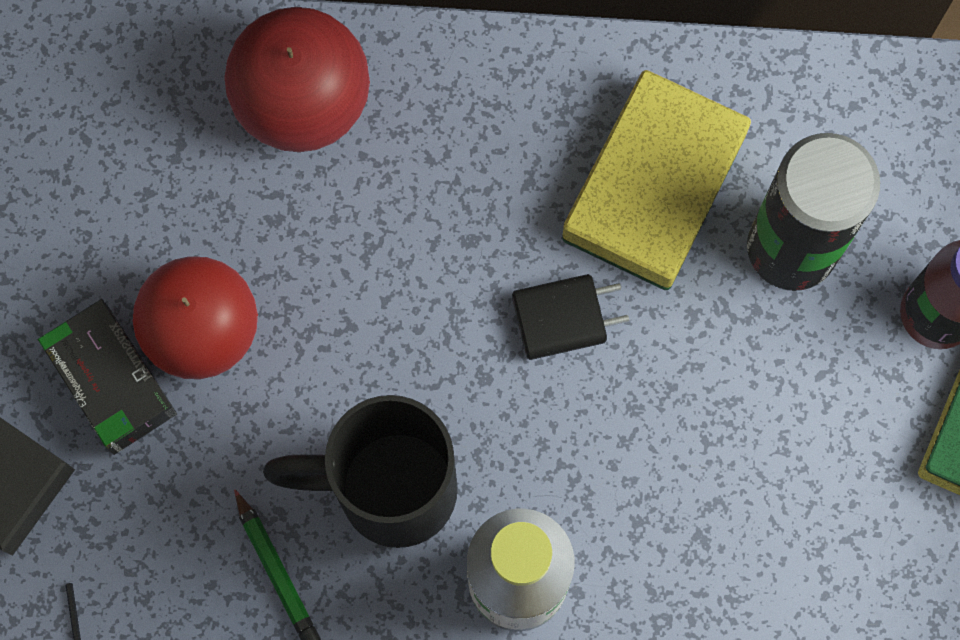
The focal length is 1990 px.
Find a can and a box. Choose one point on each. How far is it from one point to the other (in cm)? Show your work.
Can: at (812, 210), depth ≈ 102.0 cm
Box: at (107, 377), depth ≈ 111.2 cm
Difference in the image plane ≈ 38.9 cm
Depth difference = 111.2 - 102.0 = 9.2 cm
Total distance = √(difference in the image plane² + depth difference²) = √(38.9² + 9.2²) = 40.0 cm
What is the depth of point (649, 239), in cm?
112.5
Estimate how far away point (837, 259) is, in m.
1.10
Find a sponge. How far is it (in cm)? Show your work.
Location: (655, 180)
Edges: (612, 265), (698, 94)
Size in pixels = √((698 - 612)² + (265 - 94)²) = 191 px
Real size ≈ 11.1 cm
Depth = focal length · real size / size in pixels = 1990 · 11.1 / 191 = 115.6 cm
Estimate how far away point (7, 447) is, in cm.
110.1
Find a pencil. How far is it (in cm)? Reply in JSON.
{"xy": [276, 570], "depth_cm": 110.3}
